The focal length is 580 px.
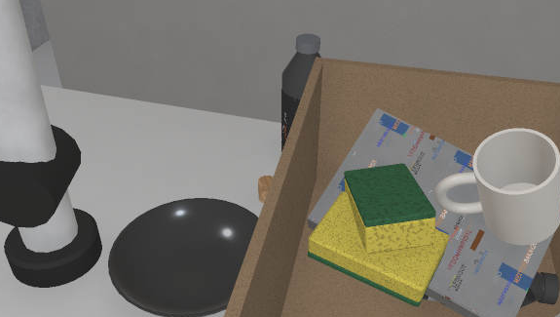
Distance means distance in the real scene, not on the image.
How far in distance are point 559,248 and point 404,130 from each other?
224 millimetres

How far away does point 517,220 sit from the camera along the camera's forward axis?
18.18 inches

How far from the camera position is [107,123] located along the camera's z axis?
85.2cm

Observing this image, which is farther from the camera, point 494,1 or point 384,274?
point 494,1

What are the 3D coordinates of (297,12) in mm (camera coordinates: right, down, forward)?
(32, -263, 1039)

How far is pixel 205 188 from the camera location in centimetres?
73.2

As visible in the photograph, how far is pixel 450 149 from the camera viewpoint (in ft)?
1.82

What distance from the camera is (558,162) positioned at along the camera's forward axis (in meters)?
0.44

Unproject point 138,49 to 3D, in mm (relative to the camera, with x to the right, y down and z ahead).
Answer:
(-286, -221, 1180)

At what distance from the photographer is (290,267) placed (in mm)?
596

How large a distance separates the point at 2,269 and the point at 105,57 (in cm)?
68.0

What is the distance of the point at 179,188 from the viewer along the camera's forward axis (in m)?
0.73

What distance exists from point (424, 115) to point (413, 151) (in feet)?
0.39

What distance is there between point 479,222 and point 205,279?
11.12 inches

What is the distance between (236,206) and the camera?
2.133 feet
